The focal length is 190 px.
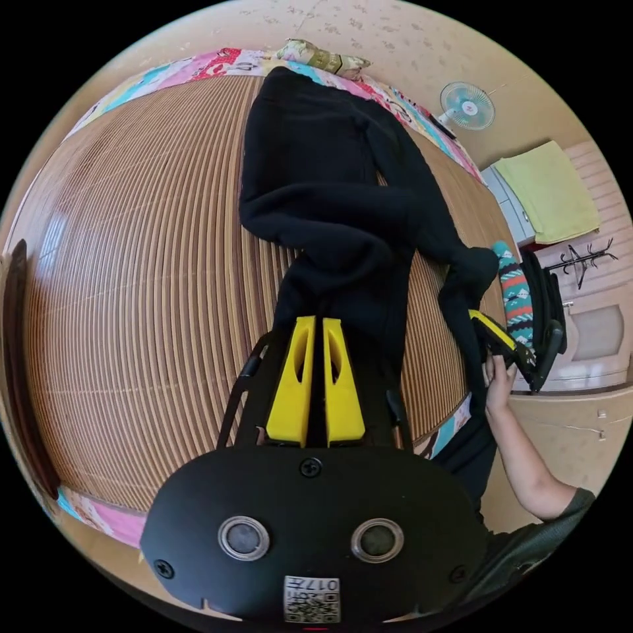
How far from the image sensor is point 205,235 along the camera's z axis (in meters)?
0.166

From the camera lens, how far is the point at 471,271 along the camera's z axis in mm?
233

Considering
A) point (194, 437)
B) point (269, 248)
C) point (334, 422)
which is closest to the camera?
point (334, 422)

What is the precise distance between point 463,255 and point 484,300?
254 millimetres

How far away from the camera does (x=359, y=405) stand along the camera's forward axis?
72 millimetres

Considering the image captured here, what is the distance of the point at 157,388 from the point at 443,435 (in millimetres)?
414

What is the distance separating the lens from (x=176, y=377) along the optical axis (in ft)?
0.461

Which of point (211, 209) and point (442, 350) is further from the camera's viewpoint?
point (442, 350)

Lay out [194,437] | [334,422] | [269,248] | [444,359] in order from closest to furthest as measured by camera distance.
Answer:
1. [334,422]
2. [194,437]
3. [269,248]
4. [444,359]

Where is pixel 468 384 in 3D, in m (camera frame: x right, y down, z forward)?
(0.302, 0.122, 0.289)

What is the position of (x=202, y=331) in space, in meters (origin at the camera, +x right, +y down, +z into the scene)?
(-0.109, 0.008, 0.156)

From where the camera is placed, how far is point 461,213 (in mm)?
411

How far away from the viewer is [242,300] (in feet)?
0.573

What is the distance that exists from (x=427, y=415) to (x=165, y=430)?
1.110 ft

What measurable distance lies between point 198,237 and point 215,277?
53 mm

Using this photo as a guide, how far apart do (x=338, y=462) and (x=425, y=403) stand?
0.260 metres

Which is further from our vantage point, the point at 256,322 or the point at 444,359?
the point at 444,359

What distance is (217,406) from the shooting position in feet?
0.496

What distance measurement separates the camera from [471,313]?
29.1 cm

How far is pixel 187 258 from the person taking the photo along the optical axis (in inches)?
6.22

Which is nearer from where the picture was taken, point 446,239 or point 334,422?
point 334,422

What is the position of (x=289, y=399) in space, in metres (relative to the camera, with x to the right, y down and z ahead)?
(-0.012, 0.032, 0.073)
